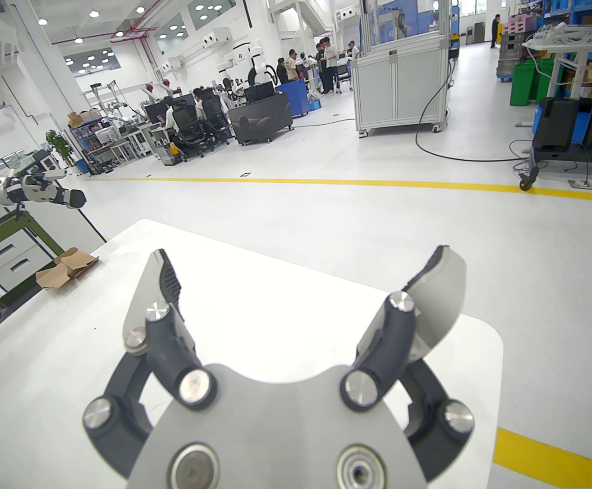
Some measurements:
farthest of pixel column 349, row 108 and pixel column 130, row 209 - pixel column 349, row 108
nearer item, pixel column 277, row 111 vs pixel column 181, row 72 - pixel column 277, row 111
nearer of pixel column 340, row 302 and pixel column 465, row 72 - pixel column 340, row 302
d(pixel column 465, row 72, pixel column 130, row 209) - 23.0 ft
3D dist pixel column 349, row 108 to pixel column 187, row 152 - 10.2 ft
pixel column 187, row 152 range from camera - 12.3 ft
